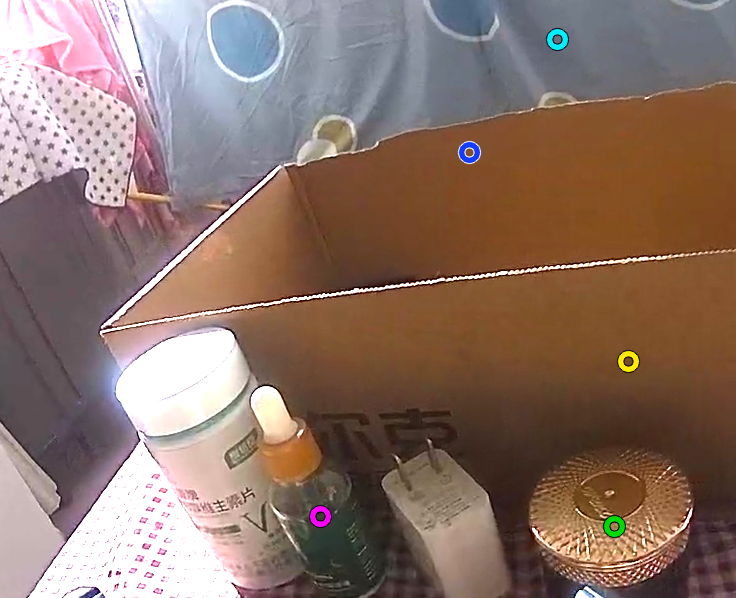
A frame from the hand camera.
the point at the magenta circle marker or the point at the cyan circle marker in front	the point at the magenta circle marker
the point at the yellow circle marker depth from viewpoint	0.224 metres
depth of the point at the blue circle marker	0.417 metres
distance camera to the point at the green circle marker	0.200 metres
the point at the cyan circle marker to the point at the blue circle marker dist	1.158 metres
